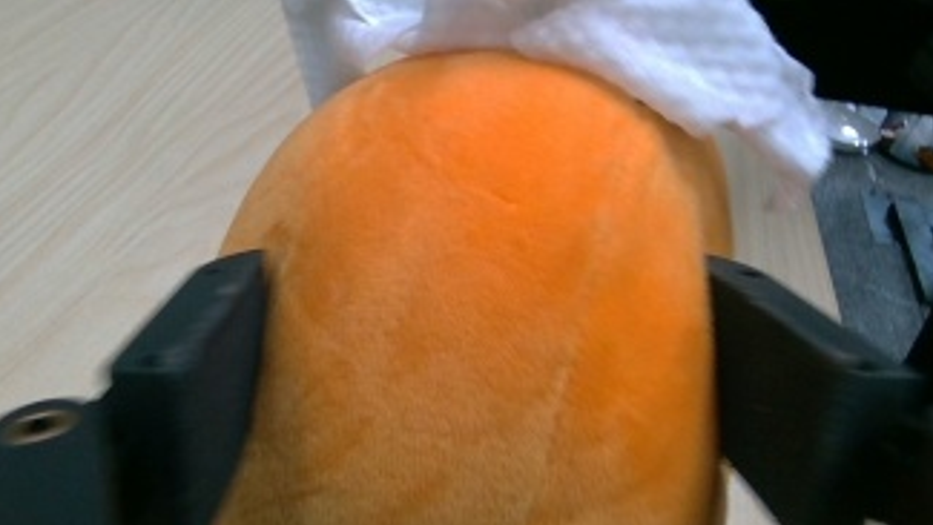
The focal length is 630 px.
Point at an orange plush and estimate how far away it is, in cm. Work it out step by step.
Location: (486, 210)
Edges: (267, 319), (709, 333)
Size in the image = sqrt((709 - 267)**2 + (333 - 319)**2) = 442 px
Real size ~ 6.0 cm
Depth = focal length * real size / size in the image = 630 * 6.0 / 442 = 8.6 cm
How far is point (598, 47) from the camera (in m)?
0.093
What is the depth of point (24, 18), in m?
0.371
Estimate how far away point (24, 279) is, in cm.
22.2
